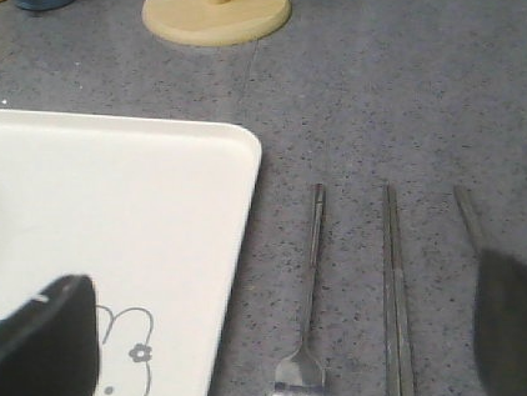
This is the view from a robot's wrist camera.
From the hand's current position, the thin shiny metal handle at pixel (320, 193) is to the right.
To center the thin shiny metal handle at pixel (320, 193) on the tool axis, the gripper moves 2.3 centimeters to the right and 10.1 centimeters down.
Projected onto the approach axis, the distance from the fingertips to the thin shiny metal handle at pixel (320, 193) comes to 27.4 centimeters.
